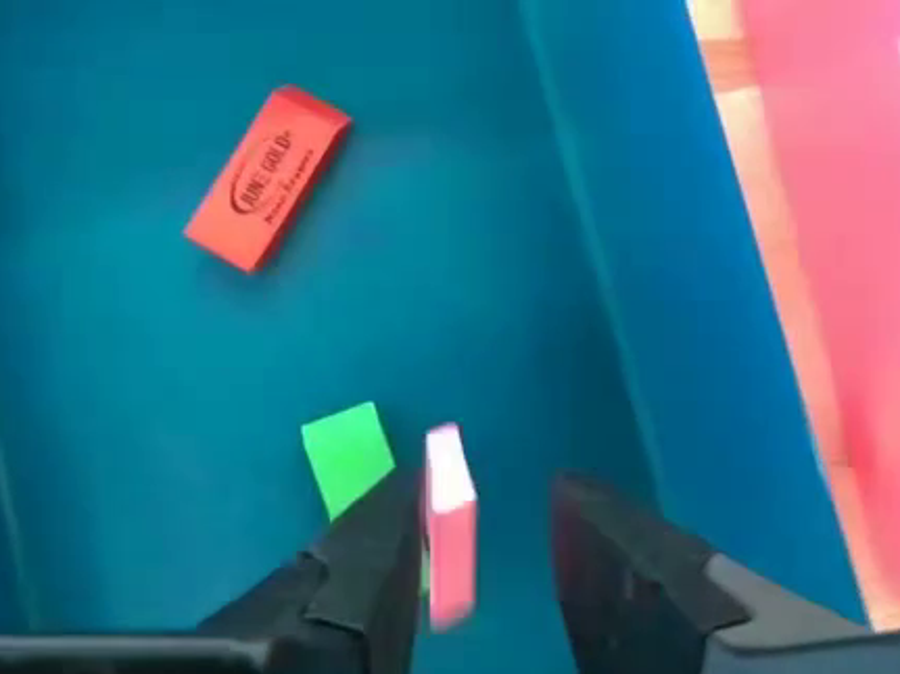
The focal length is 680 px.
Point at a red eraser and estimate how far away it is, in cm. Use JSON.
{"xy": [266, 176], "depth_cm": 17.2}
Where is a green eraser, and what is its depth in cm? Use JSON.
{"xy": [347, 458], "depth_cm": 17.2}
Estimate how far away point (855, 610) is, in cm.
11.0
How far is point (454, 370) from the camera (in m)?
0.177
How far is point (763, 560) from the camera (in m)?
0.135
